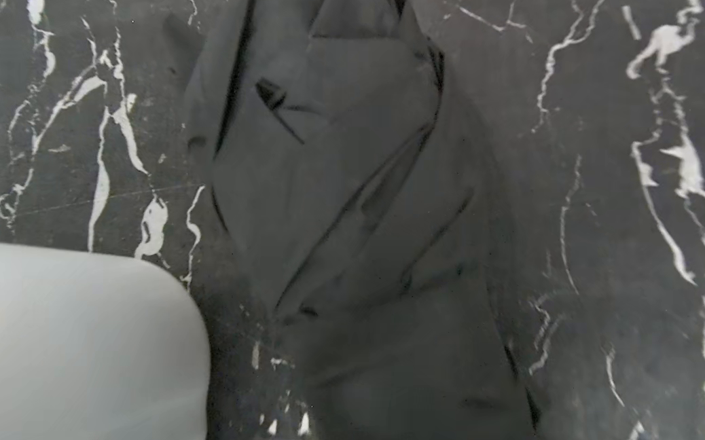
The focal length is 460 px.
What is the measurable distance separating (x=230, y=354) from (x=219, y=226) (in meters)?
0.045

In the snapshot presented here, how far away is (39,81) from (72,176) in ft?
0.144

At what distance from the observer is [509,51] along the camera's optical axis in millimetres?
151

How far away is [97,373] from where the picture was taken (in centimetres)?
13.5

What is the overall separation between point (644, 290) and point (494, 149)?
0.065 m

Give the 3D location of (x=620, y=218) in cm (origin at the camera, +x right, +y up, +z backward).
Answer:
(8.6, 0.0, -13.4)

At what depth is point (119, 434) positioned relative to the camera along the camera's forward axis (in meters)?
0.138

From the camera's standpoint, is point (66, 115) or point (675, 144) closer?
point (675, 144)

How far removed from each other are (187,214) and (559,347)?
146mm

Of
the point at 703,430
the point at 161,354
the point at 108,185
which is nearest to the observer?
the point at 703,430

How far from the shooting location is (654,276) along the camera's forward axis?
129 mm

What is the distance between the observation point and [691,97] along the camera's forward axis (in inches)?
5.03

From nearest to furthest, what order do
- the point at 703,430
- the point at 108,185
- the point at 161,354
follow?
the point at 703,430 < the point at 161,354 < the point at 108,185

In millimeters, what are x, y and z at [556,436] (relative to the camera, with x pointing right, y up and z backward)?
(66, -65, -137)

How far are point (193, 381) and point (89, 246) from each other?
0.253 feet

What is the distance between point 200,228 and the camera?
191 millimetres

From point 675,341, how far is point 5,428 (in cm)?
17.2

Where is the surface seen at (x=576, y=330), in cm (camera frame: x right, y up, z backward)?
(7.3, -3.3, -13.7)

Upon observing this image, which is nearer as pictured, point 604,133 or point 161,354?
point 604,133

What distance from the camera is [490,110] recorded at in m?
0.152

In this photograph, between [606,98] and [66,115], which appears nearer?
[606,98]

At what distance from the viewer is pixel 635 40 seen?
0.444ft

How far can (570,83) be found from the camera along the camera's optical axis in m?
0.142
